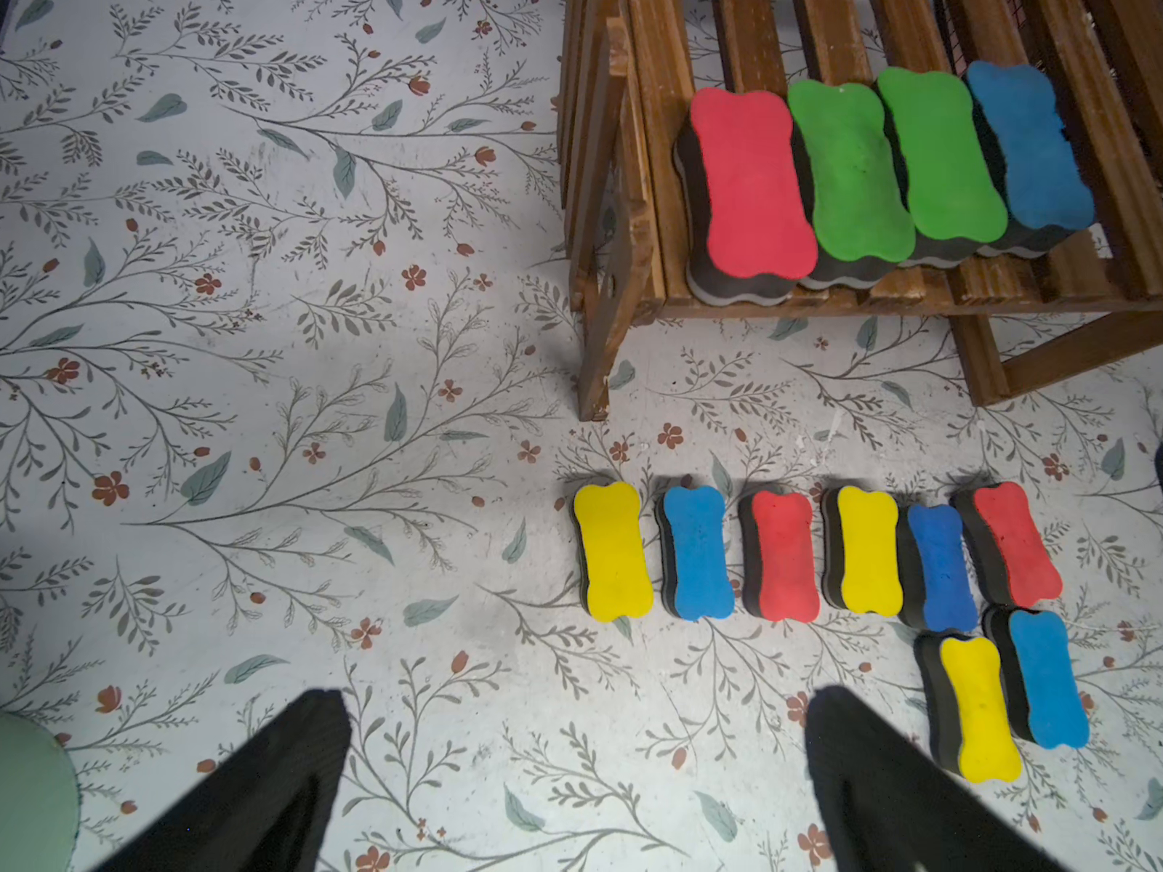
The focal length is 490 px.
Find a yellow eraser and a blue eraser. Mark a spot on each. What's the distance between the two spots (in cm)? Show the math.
Yellow eraser: at (605, 506), depth: about 28.3 cm
Blue eraser: at (697, 597), depth: about 27.8 cm
Offset in the image plane: about 7.1 cm
Depth offset = 28.3 - 27.8 = 0.5 cm
Distance = sqrt(offset in the image plane^2 + depth offset^2) = sqrt(7.1^2 + 0.5^2) = 7.1 cm
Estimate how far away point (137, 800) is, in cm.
24.3
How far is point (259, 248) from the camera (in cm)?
32.0
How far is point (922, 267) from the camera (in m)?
0.192
